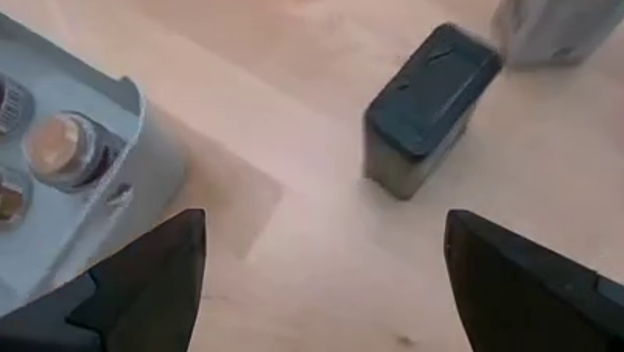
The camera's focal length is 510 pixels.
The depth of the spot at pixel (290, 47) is 0.302 m.
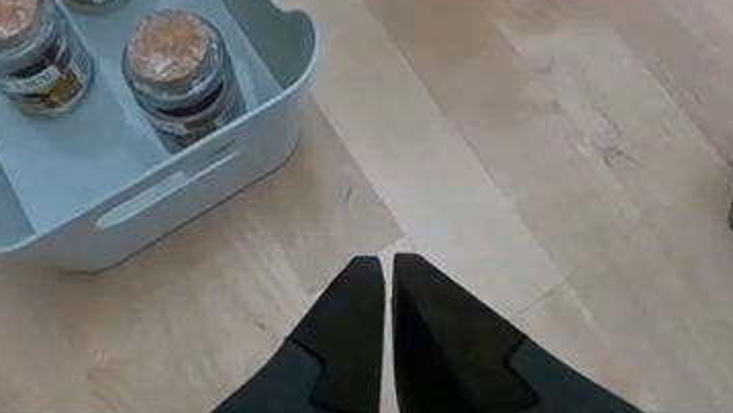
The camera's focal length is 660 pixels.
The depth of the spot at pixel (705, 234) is 0.292 m.
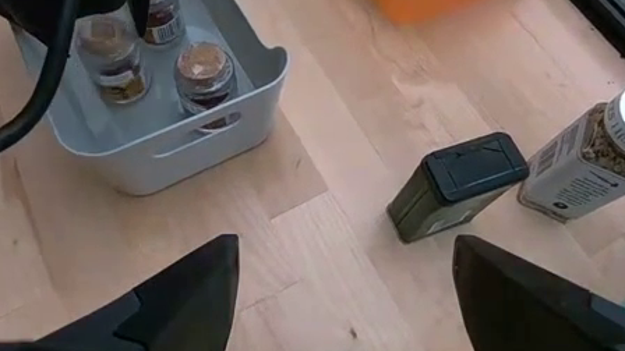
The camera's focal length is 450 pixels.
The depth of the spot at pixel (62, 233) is 0.292 m.
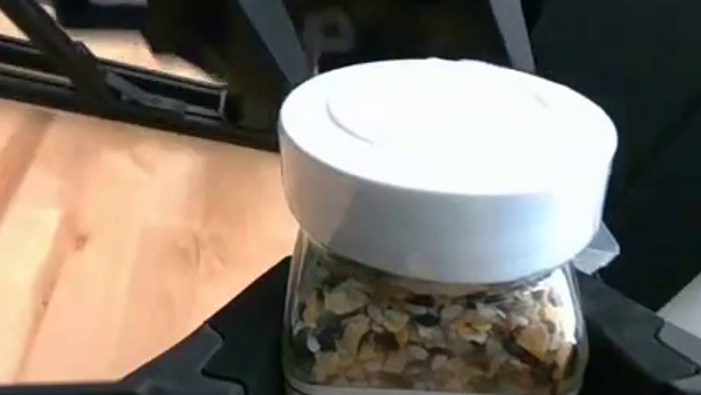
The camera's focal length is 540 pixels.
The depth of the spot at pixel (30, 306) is 0.353 m.
